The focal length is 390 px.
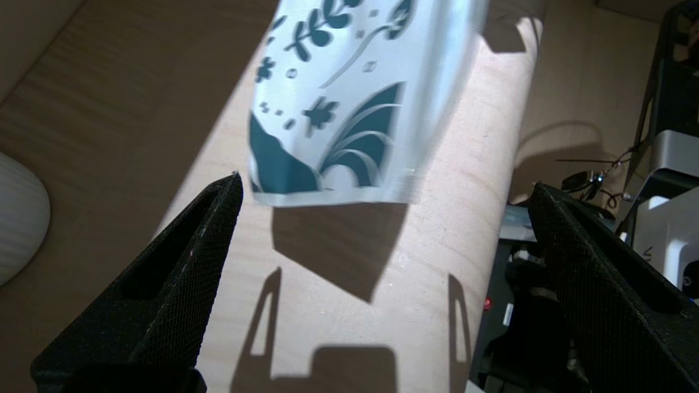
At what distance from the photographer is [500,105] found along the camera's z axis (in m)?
0.28

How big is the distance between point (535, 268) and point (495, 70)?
64.0cm

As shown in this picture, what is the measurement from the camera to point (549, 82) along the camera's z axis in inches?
46.37

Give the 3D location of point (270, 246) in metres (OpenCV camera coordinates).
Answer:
(-0.048, 0.031, 0.236)

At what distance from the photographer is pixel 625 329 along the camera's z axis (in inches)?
2.95

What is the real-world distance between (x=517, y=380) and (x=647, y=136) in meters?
0.48

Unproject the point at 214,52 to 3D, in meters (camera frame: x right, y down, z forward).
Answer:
(-0.101, -0.108, 0.292)

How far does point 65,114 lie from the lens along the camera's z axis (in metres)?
0.27

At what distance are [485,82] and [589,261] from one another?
226 mm

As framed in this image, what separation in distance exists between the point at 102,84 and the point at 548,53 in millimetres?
1294

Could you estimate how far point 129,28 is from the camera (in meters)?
0.30

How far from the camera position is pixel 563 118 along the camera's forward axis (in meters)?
1.13

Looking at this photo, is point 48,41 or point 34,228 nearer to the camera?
point 34,228

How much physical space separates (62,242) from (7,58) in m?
0.14

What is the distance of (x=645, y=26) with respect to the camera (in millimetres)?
1274

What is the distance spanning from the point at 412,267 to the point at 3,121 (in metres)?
0.29

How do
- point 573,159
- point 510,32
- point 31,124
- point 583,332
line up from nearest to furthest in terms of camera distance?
point 583,332, point 31,124, point 510,32, point 573,159

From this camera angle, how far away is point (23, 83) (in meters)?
0.28

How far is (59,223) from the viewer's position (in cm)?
24.2

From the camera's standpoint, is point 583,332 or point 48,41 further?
point 48,41

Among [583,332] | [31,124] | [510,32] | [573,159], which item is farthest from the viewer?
[573,159]

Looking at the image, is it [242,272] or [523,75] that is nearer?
[242,272]

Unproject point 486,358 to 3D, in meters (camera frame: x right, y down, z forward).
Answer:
(0.254, 0.300, 0.703)
